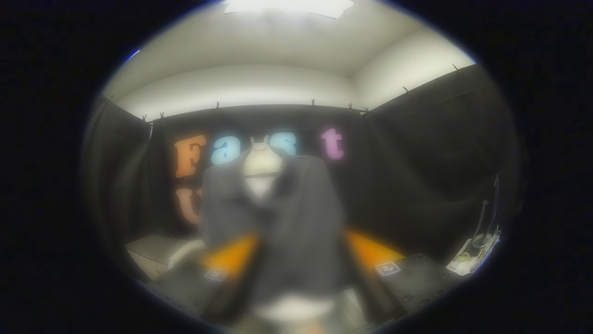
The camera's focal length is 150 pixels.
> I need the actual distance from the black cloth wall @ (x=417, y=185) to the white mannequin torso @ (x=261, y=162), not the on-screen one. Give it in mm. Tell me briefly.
Close to 1113 mm.
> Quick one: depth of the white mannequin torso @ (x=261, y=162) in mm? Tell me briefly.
Somewhere near 462 mm.
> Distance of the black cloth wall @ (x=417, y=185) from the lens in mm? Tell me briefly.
About 878 mm.
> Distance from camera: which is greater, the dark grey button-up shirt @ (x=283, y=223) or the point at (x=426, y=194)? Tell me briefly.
Looks like the point at (x=426, y=194).
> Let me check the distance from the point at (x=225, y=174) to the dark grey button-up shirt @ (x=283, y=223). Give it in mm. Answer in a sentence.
I'd say 242 mm.
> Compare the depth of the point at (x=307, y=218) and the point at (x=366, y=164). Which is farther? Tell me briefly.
the point at (x=366, y=164)
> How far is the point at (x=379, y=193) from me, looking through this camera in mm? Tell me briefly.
Roughly 1242 mm from the viewpoint.
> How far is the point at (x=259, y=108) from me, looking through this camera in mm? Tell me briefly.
Looks like 1121 mm.
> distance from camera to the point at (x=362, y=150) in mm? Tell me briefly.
Somewhere near 1324 mm.
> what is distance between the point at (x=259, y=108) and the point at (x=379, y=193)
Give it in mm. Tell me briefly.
Around 1376 mm.
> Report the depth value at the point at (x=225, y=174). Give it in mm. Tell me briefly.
413 mm.
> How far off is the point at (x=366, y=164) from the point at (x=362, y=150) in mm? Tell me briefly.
About 160 mm apart.
